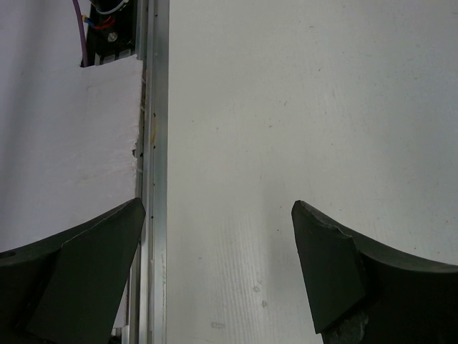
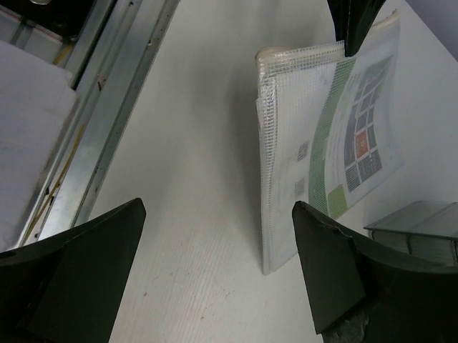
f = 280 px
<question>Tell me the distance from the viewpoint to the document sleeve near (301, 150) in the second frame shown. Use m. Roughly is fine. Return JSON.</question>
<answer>{"answer_m": 0.28}</answer>
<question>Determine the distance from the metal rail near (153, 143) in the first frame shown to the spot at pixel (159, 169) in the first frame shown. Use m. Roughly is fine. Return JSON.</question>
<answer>{"answer_m": 0.04}</answer>
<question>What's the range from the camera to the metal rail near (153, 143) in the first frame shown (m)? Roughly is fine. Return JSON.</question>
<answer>{"answer_m": 0.39}</answer>
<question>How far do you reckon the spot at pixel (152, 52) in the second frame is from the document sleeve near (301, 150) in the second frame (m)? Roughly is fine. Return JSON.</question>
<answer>{"answer_m": 0.17}</answer>
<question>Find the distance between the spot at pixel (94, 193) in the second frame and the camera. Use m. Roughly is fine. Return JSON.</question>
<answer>{"answer_m": 0.24}</answer>
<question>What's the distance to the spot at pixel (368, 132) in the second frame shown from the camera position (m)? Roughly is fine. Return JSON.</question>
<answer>{"answer_m": 0.41}</answer>
